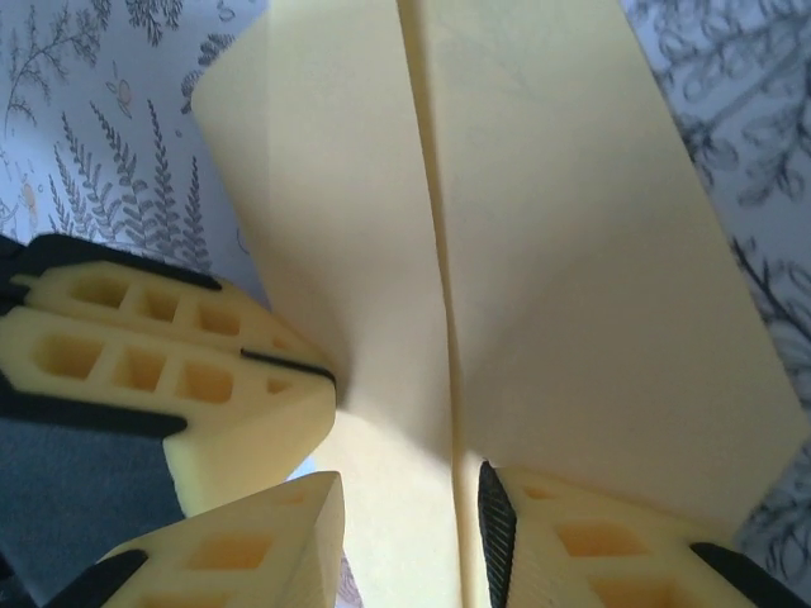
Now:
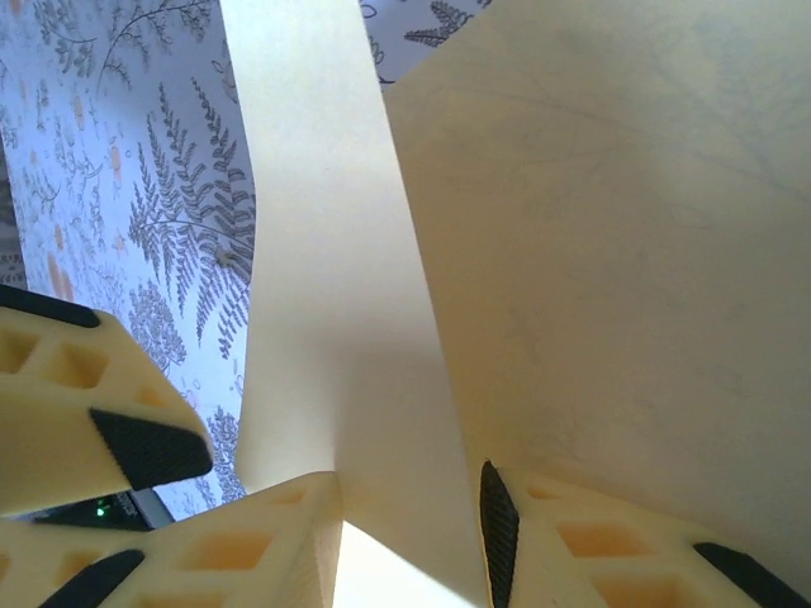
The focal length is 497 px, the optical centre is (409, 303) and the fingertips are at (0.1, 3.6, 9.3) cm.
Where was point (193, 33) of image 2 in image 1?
[86, 60]
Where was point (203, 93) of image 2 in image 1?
[101, 114]
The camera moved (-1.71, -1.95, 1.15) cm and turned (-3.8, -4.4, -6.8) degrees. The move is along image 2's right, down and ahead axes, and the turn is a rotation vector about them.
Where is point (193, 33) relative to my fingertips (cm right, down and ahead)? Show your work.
In image 1: (86, 60)
Lens distortion: small
Corrected for the turn = (86, 60) rotated by (3.8, 4.4, 6.8) degrees = (159, -5)
Disparity in y = -5 - 33 = -38 px
Pixels from centre = -5 - 303 = -308 px
Depth = (focal length × move down - pixels from centre × move ahead) / disparity = (497 × (-1.95) - (-308) × 1.15) / (-38) = (-969.15 - (-354.2)) / (-38) = -614.95 / (-38) = 16.2 cm
Right of the camera ≈ -7.2 cm
Down from the camera ≈ -8.9 cm
From the fingertips = (right, down, depth) - fingertips = (-7.2, -8.9, 16.2) - (0.1, 3.6, 9.3) = (-7.3, -12.5, 6.9) cm
Between the fingers? no
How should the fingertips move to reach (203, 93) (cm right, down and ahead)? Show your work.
In image 1: (101, 114)
Lens distortion: small
Corrected for the turn = (101, 114) rotated by (3.8, 4.4, 6.8) degrees = (169, 51)
Disparity in y = 51 - 93 = -42 px
Pixels from centre = 51 - 303 = -252 px
Depth = (focal length × move down - pixels from centre × move ahead) / disparity = (497 × (-1.95) - (-252) × 1.15) / (-42) = (-969.15 - (-289.8)) / (-42) = -679.35 / (-42) = 16.2 cm
Right of the camera ≈ -6.8 cm
Down from the camera ≈ -7.0 cm
From the fingertips = (right, down, depth) - fingertips = (-6.8, -7.0, 16.2) - (0.1, 3.6, 9.3) = (-6.9, -10.6, 6.9) cm
Between the fingers? no
